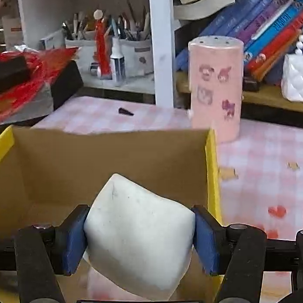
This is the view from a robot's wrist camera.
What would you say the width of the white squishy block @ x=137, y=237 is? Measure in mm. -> roughly 44 mm
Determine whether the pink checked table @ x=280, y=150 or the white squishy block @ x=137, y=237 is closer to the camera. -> the white squishy block
